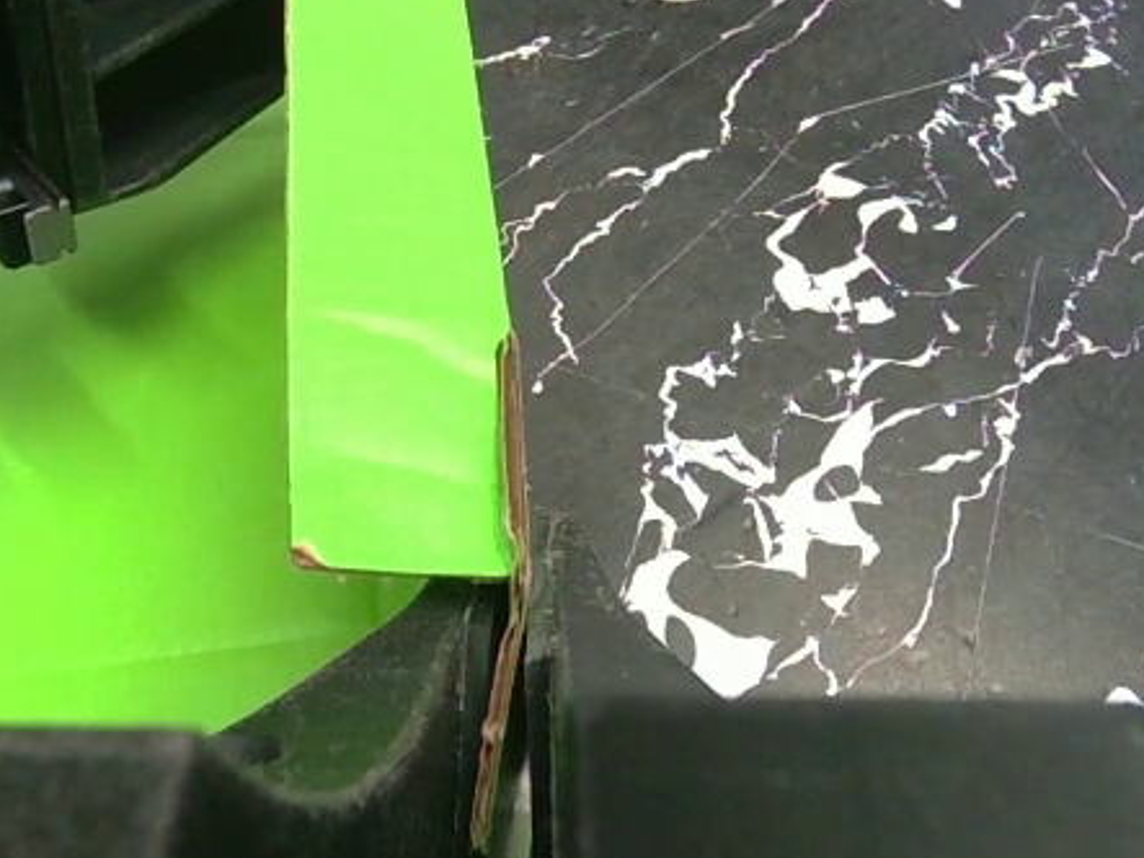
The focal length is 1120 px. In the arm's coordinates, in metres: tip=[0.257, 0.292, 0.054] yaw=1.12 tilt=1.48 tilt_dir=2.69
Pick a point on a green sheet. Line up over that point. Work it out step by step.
Green sheet: pixel (401, 324)
Where the gripper would land: (516, 544)
Error right in the picture: about -0.012 m
Error up in the picture: about 0.006 m
Picture right, in the arm's axes = (cos(yaw), sin(yaw)) = (cos(1.12), sin(1.12)) = (0.436, 0.900)
Picture up, in the arm's axes = (-sin(yaw), cos(yaw)) = (-0.900, 0.436)
Move = error right * picture right + error up * picture up = -0.012 * (0.436, 0.900) + 0.006 * (-0.900, 0.436) = (-0.011, -0.008) m
New position = tip + move = (0.257, 0.292) + (-0.011, -0.008) = (0.246, 0.284) m
Distance to move = sqrt((-0.011)^2 + (-0.008)^2) = 0.014 m
Lined up before the move (within 0.02 m)? 0.014 < 0.02, so yes
